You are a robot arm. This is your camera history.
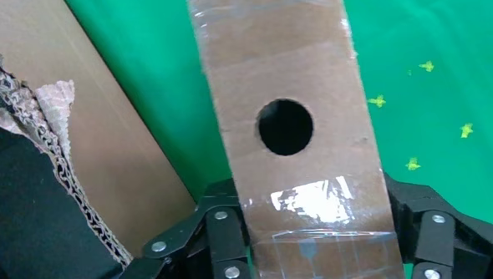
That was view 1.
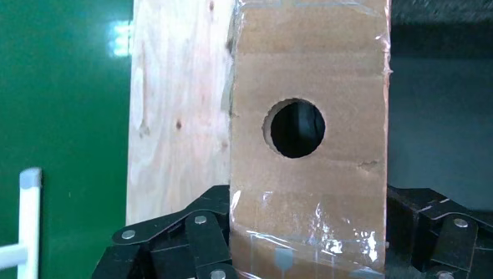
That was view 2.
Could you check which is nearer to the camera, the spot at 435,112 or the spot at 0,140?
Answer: the spot at 435,112
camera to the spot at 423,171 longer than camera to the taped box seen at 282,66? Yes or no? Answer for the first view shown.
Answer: yes
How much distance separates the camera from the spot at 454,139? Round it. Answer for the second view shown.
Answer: 0.37 meters
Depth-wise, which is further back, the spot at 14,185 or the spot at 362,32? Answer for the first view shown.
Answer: the spot at 362,32
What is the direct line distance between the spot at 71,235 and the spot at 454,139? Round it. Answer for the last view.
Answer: 0.47 meters
